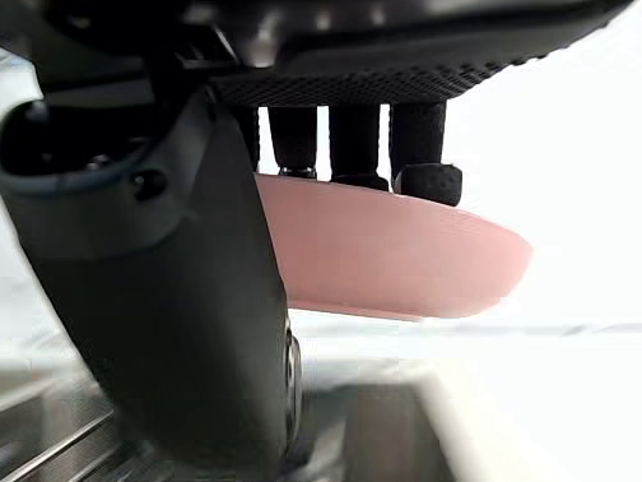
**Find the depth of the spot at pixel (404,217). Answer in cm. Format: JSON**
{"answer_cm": 9.0}

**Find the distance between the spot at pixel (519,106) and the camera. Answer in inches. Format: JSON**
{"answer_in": 18.2}

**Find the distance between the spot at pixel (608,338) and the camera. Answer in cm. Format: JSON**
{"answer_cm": 44.1}

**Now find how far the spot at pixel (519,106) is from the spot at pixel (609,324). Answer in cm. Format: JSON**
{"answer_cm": 28.1}

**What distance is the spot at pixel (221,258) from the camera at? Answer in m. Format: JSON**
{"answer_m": 0.059}

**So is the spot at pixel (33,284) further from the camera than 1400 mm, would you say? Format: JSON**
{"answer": false}

